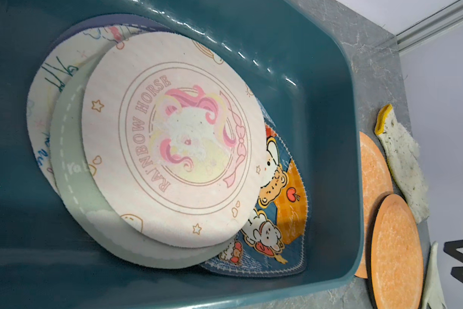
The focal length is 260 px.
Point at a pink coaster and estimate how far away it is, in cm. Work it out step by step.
Pixel: (173, 119)
Edge pixels: (157, 240), (187, 38)
Span in the image = sqrt((187 - 157)^2 + (240 - 38)^2) = 204 px
True span: about 17.3 cm
Distance = focal length * true span / span in the image = 260 * 17.3 / 204 = 22.0 cm
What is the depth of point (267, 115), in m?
0.30
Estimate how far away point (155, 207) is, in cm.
20.0
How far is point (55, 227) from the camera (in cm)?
18.0
